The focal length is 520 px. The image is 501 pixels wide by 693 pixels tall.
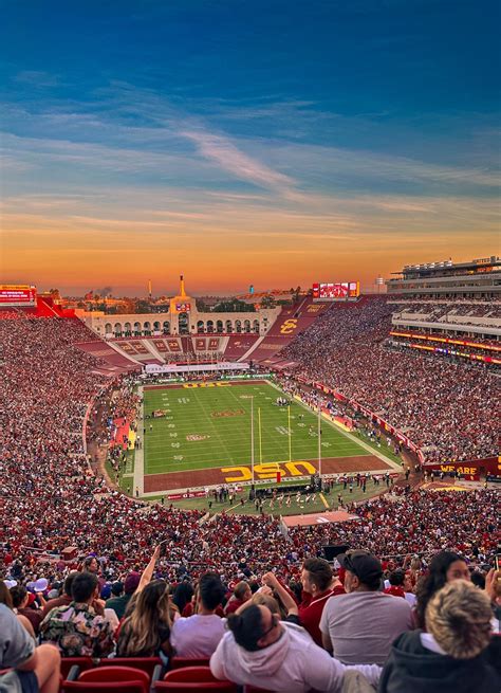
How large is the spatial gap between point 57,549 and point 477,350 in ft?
138

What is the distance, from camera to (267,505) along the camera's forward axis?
92.3 ft

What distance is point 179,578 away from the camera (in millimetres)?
14523

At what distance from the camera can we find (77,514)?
22344 millimetres

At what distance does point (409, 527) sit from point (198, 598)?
17.2m

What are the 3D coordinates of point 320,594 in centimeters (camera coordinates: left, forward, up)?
(-79, 582, -280)

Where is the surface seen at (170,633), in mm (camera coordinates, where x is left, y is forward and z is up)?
(733, 4730, -2631)

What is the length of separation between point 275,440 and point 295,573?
84.5 feet

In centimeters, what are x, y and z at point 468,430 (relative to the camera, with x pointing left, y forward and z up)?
(-1473, 3475, -563)

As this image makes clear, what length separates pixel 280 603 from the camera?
20.5 ft

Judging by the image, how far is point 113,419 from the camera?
147 ft

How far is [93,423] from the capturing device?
43.9 m

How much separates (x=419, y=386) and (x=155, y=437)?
2364cm

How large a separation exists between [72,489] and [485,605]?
27.1 metres

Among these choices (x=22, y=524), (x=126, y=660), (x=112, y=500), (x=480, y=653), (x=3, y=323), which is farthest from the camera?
(x=3, y=323)

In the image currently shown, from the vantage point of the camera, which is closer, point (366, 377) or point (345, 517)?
point (345, 517)

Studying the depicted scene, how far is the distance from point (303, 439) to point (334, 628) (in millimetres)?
36025

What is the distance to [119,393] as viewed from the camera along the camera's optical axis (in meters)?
56.1

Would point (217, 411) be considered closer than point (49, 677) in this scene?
No

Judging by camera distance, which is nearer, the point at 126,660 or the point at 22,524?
the point at 126,660

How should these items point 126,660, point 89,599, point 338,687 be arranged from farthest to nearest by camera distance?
point 89,599
point 126,660
point 338,687

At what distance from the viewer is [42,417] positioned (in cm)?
3972

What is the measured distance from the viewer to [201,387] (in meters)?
62.5
